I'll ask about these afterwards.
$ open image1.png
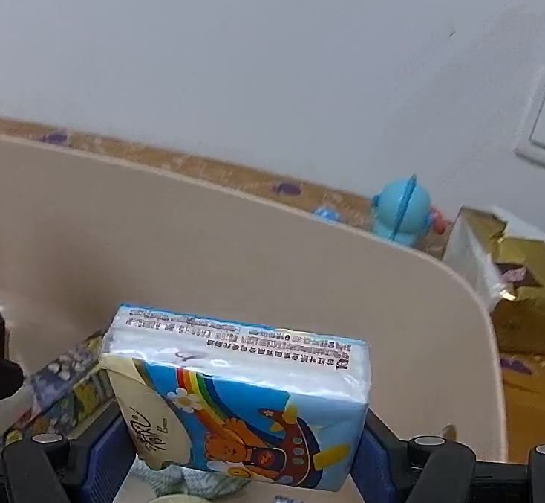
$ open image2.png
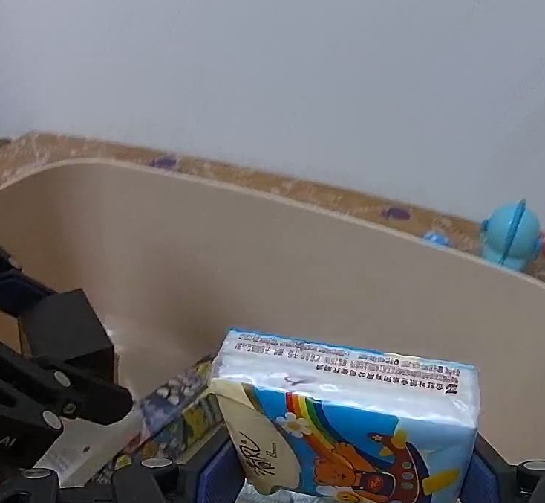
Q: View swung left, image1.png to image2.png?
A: yes
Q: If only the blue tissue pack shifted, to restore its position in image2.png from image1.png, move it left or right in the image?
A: right
